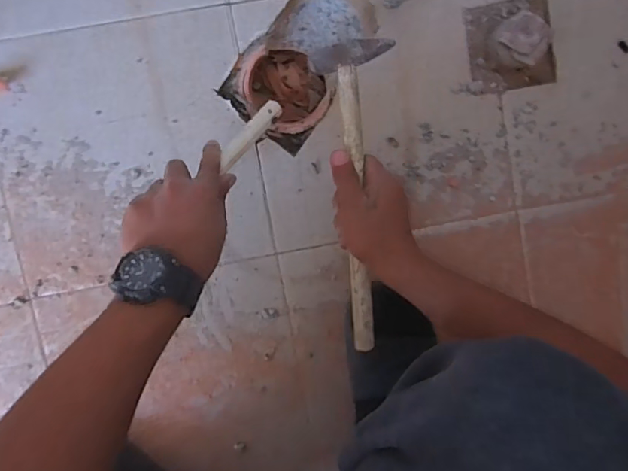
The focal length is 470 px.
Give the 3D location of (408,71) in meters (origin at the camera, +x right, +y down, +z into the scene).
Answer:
(0.113, -0.195, 0.536)

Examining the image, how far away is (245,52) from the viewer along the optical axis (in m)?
0.54

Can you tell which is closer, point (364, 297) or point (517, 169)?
point (364, 297)

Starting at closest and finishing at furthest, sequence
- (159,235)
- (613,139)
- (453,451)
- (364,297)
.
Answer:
1. (453,451)
2. (159,235)
3. (364,297)
4. (613,139)

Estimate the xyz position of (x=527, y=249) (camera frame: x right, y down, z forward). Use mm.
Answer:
(272, 16, 591)

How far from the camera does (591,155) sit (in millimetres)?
568

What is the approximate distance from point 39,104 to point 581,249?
2.242 feet

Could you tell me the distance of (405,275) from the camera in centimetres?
43.5

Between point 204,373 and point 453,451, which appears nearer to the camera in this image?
point 453,451

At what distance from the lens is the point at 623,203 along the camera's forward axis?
0.58 metres

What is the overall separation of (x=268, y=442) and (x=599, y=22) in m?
0.68

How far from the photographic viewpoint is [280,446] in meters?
0.65

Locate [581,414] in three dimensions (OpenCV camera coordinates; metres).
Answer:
(0.108, 0.071, 0.194)

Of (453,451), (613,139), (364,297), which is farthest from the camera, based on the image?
(613,139)

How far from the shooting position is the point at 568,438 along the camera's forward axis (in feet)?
0.61

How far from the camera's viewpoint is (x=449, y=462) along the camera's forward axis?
0.677 ft

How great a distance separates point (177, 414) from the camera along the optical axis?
633mm

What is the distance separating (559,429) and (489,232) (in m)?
0.42

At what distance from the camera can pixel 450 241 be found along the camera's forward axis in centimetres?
58.4

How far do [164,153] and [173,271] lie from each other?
22.2 centimetres

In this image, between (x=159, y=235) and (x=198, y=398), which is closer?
(x=159, y=235)

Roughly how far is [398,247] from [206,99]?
0.947 ft

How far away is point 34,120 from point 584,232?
68.5cm
